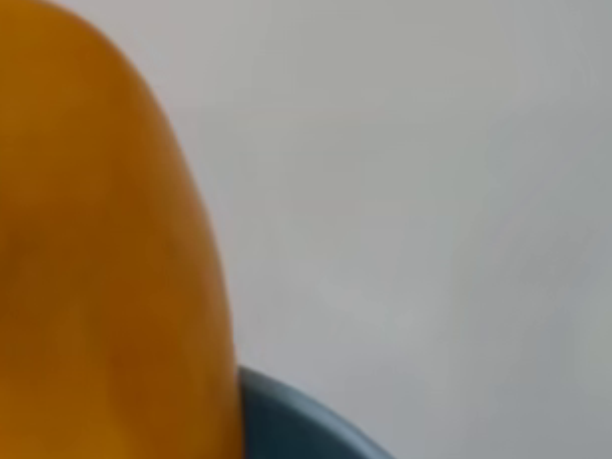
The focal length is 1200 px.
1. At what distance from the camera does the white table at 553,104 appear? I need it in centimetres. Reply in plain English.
The white table at 553,104 is at a depth of 34.4 centimetres.
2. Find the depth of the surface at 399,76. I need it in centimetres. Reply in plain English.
The surface at 399,76 is at a depth of 36.2 centimetres.
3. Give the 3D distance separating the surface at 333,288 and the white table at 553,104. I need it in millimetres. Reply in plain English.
The straight-line distance between the surface at 333,288 and the white table at 553,104 is 83 millimetres.
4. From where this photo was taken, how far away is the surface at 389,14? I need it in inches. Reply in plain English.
The camera sees the surface at 389,14 at a depth of 14.9 inches.
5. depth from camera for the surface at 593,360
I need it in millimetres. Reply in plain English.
From the viewpoint of this photo, the surface at 593,360 is 297 millimetres away.
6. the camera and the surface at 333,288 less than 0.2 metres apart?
Nope.
